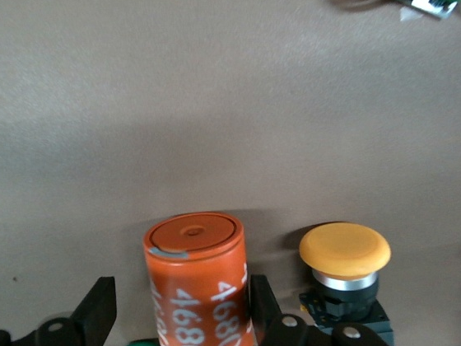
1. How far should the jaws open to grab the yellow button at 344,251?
around 0.039 meters
